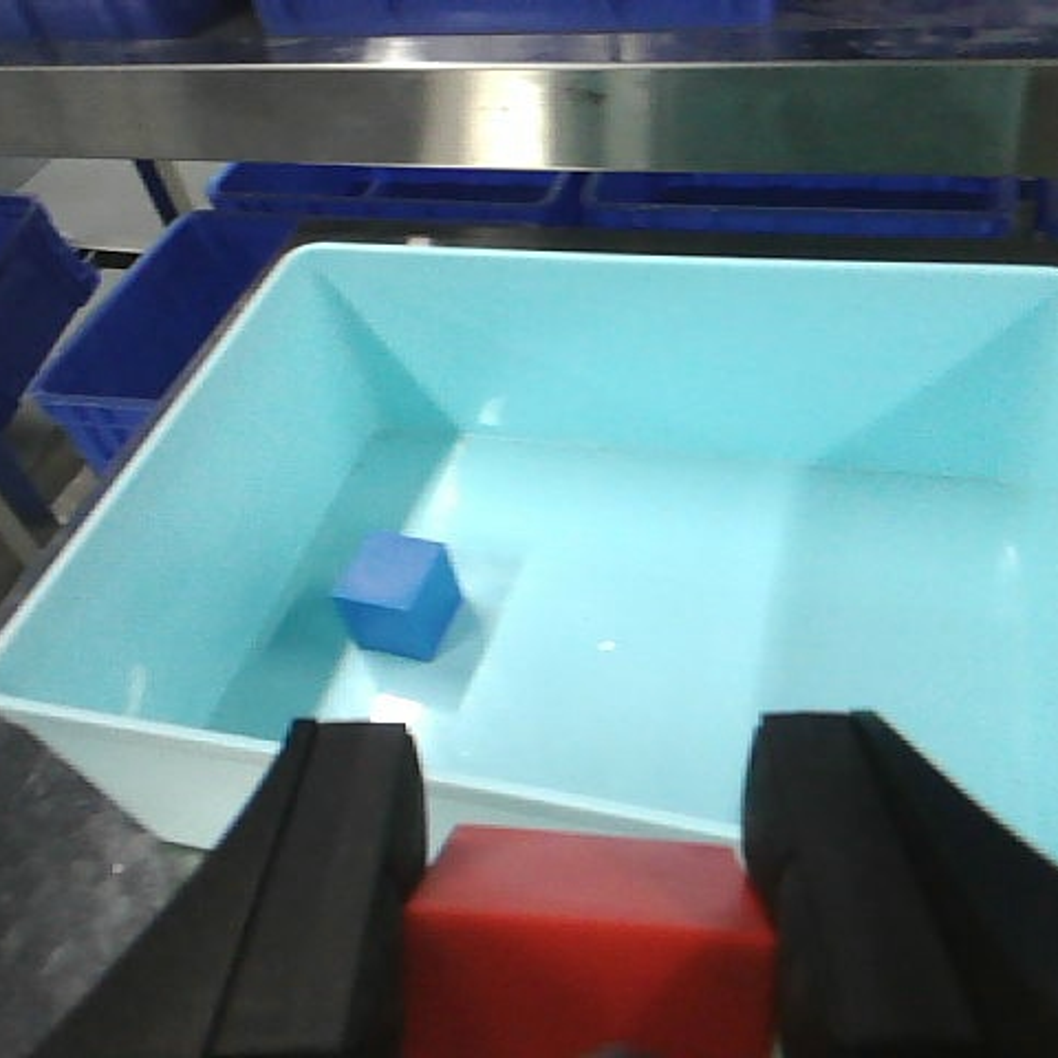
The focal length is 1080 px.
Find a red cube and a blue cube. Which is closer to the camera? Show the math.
Red cube: pixel (594, 940), depth ≈ 9.4 cm
Blue cube: pixel (397, 594), depth ≈ 40.8 cm
Comparison: 9.4 < 40.8
Closer: red cube
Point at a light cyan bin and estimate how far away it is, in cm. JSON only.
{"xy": [95, 715], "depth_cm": 30.6}
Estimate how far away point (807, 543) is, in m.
0.446
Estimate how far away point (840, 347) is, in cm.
42.9
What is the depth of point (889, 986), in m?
0.072
